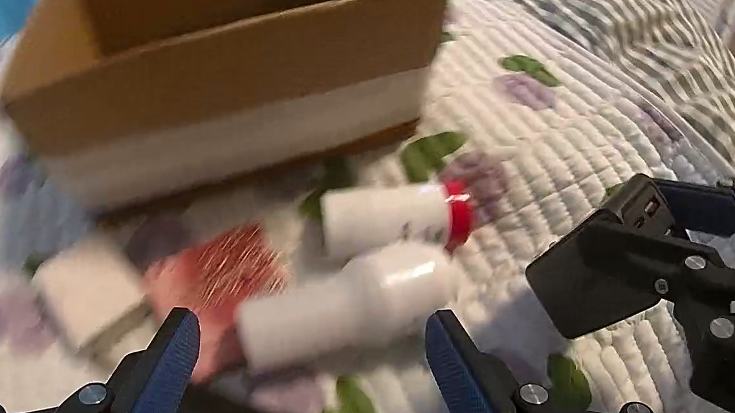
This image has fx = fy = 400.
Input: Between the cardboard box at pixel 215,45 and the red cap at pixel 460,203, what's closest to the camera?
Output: the cardboard box
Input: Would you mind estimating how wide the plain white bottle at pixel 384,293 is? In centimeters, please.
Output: 3.5 cm wide.
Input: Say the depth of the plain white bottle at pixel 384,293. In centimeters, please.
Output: 17.0 cm.
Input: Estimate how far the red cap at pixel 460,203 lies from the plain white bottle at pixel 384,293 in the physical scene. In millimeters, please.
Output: Estimated: 65 mm.
